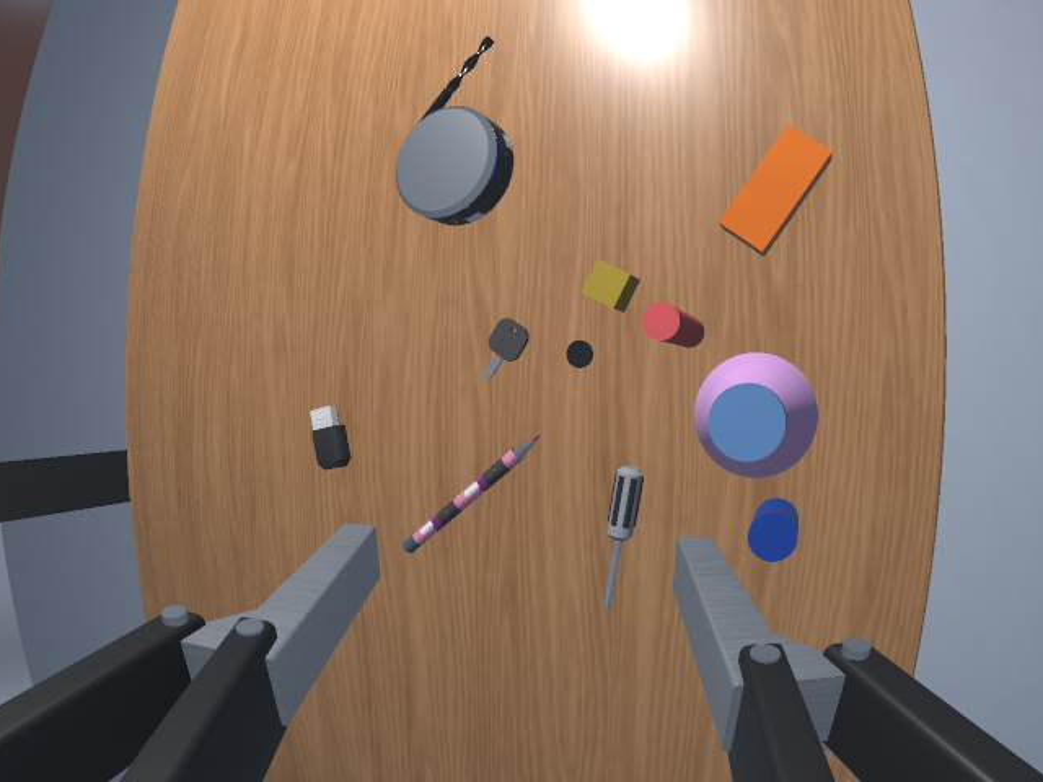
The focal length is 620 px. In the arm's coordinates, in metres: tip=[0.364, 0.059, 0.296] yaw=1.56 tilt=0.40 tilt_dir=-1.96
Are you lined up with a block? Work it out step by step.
Block: at (610, 285)
Where the gripper would land: (708, 442)
Offset right in the image ≈ -0.060 m
Offset up in the image ≈ 0.095 m
Image right, in the arm's axes = (cos(yaw), sin(yaw)) = (cos(1.56), sin(1.56)) = (0.011, 1.000)
Image up, in the arm's axes = (-sin(yaw), cos(yaw)) = (-1.000, 0.011)
Move = offset right * image right + offset up * image up = -0.060 * (0.011, 1.000) + 0.095 * (-1.000, 0.011) = (-0.096, -0.059) m
Goal = tip + move = (0.364, 0.059) + (-0.096, -0.059) = (0.268, 0.000) m
Length of the move = sqrt((-0.096)^2 + (-0.059)^2) = 0.113 m
Lined up (within 0.02 m)? 0.113 >= 0.02, so no
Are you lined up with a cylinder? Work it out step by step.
Cylinder: at (774, 530)
Where the gripper would land: (708, 442)
Offset right in the image ≈ 0.046 m
Offset up in the image ≈ -0.042 m
Image right, in the arm's axes = (cos(yaw), sin(yaw)) = (cos(1.56), sin(1.56)) = (0.011, 1.000)
Image up, in the arm's axes = (-sin(yaw), cos(yaw)) = (-1.000, 0.011)
Move = offset right * image right + offset up * image up = 0.046 * (0.011, 1.000) + (-0.042) * (-1.000, 0.011) = (0.043, 0.046) m
Goal = tip + move = (0.364, 0.059) + (0.043, 0.046) = (0.407, 0.105) m
Length of the move = sqrt(0.043^2 + 0.046^2) = 0.063 m
Lined up (within 0.02 m)? 0.063 >= 0.02, so no
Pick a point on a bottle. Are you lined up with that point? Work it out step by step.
Bottle: at (755, 414)
Where the gripper would land: (708, 442)
Offset right in the image ≈ 0.040 m
Offset up in the image ≈ 0.028 m
Image right, in the arm's axes = (cos(yaw), sin(yaw)) = (cos(1.56), sin(1.56)) = (0.011, 1.000)
Image up, in the arm's axes = (-sin(yaw), cos(yaw)) = (-1.000, 0.011)
Move = offset right * image right + offset up * image up = 0.040 * (0.011, 1.000) + 0.028 * (-1.000, 0.011) = (-0.028, 0.040) m
Goal = tip + move = (0.364, 0.059) + (-0.028, 0.040) = (0.336, 0.099) m
Length of the move = sqrt((-0.028)^2 + 0.040^2) = 0.049 m
Lined up (within 0.02 m)? 0.049 >= 0.02, so no
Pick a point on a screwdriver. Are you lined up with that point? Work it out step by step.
Screwdriver: at (621, 518)
Where the gripper would land: (708, 442)
Offset right in the image ≈ -0.050 m
Offset up in the image ≈ -0.050 m
Image right, in the arm's axes = (cos(yaw), sin(yaw)) = (cos(1.56), sin(1.56)) = (0.011, 1.000)
Image up, in the arm's axes = (-sin(yaw), cos(yaw)) = (-1.000, 0.011)
Move = offset right * image right + offset up * image up = -0.050 * (0.011, 1.000) + (-0.050) * (-1.000, 0.011) = (0.049, -0.051) m
Goal = tip + move = (0.364, 0.059) + (0.049, -0.051) = (0.413, 0.008) m
Length of the move = sqrt(0.049^2 + (-0.051)^2) = 0.071 m
Lined up (within 0.02 m)? 0.071 >= 0.02, so no
